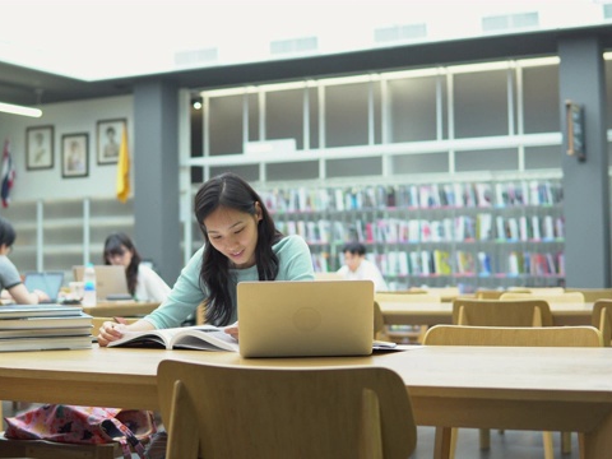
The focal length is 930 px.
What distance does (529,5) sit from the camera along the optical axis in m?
9.75

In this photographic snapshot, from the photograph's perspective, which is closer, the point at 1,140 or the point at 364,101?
the point at 364,101

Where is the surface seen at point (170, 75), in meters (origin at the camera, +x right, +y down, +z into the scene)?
(-1.74, -1.96, 11.86)

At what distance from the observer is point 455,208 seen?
10.7 metres

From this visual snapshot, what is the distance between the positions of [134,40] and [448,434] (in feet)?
30.0

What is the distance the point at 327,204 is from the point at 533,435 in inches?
264

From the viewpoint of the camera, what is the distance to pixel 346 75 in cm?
1194

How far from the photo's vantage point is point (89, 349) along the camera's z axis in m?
2.49

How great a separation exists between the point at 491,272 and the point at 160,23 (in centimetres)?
475

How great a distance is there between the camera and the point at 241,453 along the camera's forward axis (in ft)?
5.41

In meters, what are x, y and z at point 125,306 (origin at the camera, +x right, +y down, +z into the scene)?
(-1.21, 0.52, 6.20)

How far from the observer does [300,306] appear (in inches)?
81.9

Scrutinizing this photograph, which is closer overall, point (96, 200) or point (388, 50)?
point (388, 50)

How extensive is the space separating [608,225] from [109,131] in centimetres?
689

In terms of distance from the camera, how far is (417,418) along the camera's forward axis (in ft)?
5.55

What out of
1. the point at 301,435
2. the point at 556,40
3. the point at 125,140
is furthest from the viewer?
the point at 125,140

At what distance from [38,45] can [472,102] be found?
5.28 m

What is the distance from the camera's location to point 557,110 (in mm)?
11015

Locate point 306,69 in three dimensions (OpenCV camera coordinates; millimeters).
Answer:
(7, -1984, 11551)

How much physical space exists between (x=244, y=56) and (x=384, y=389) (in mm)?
9790

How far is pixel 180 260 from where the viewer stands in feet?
41.4

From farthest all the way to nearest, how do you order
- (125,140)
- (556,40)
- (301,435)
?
(125,140) → (556,40) → (301,435)

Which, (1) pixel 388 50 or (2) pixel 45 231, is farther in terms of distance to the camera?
(2) pixel 45 231
